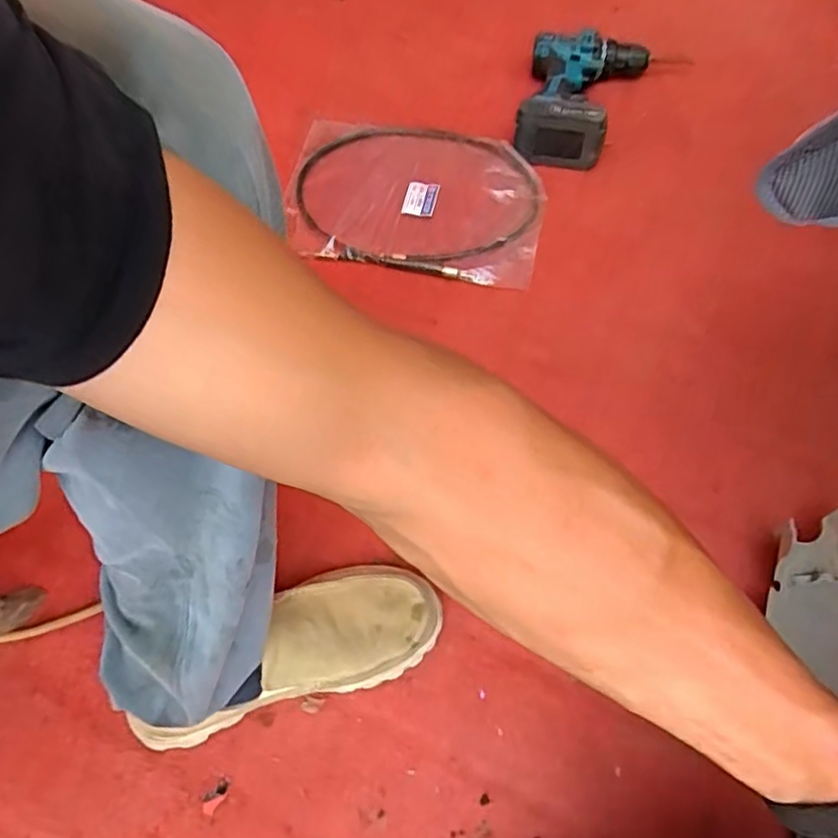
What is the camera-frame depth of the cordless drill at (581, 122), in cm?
85.7
